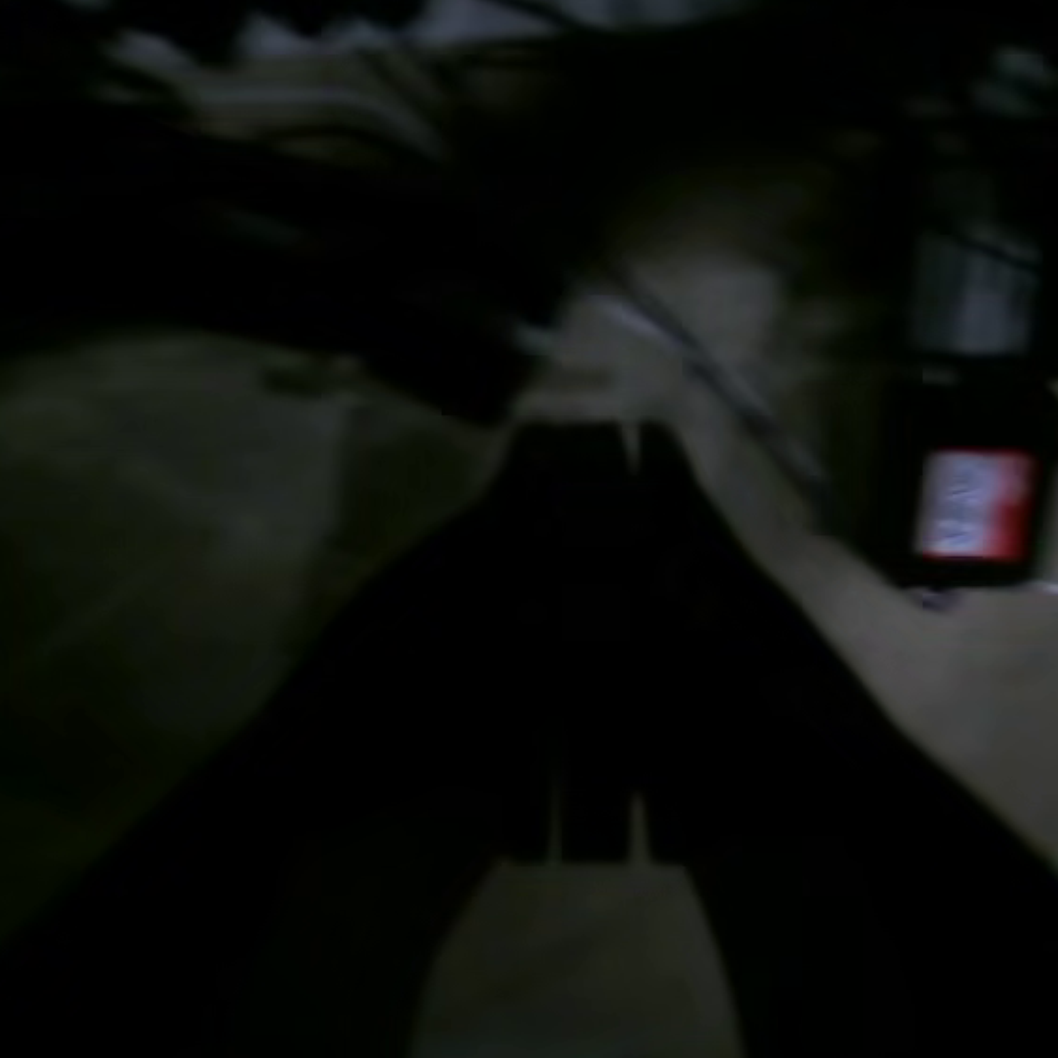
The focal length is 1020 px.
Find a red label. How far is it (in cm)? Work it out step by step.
Pixel: (972, 504)
Edge pixels: (920, 502), (1030, 509)
Size in pixels = √((1030 - 920)² + (509 - 502)²) = 110 px
Physical size ≈ 6.4 cm
Depth = focal length · physical size / size in pixels = 1020 · 6.4 / 110 = 59.3 cm
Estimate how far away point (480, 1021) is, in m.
0.912
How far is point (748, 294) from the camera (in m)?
0.629
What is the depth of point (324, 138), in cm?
57.8
